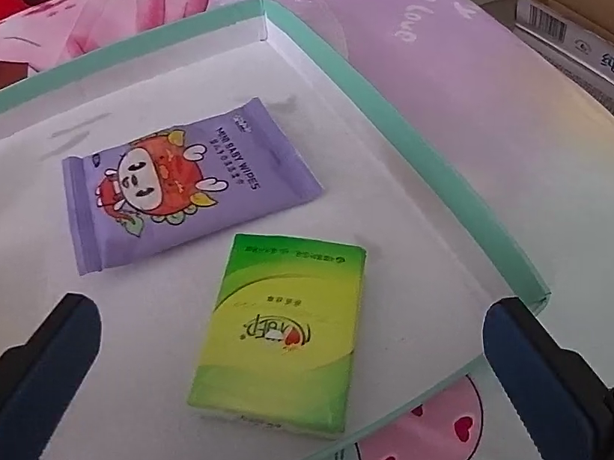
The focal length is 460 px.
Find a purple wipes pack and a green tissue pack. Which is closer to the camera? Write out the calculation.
Purple wipes pack: pixel (160, 191), depth ≈ 17.8 cm
Green tissue pack: pixel (277, 356), depth ≈ 12.9 cm
Compare the depths: 12.9 < 17.8
Closer: green tissue pack
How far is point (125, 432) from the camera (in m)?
0.133
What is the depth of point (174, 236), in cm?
17.1
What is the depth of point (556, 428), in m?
0.065
